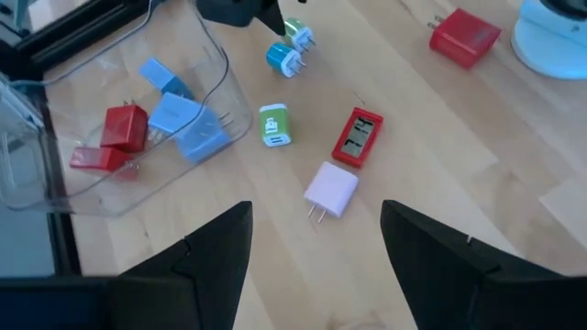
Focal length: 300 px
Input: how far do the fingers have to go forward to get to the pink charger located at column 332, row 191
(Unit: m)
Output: The pink charger located at column 332, row 191 is 0.177 metres ahead.
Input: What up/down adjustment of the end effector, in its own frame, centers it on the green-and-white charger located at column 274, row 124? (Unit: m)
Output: The gripper should go 0.020 metres down.
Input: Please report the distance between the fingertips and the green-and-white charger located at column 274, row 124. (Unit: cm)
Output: 23.5 centimetres.
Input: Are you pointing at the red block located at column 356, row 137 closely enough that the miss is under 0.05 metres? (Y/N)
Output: N.
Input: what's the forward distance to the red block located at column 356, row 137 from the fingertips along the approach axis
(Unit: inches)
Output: 8.8 inches.
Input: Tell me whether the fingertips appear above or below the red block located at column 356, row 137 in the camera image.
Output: In the camera image, the fingertips are below the red block located at column 356, row 137.
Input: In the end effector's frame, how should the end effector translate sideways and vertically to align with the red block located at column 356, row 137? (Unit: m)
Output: The gripper should go 0.060 metres right and 0.034 metres down.
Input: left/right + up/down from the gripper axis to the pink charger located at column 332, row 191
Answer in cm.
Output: It's 2.9 centimetres right and 7.6 centimetres down.
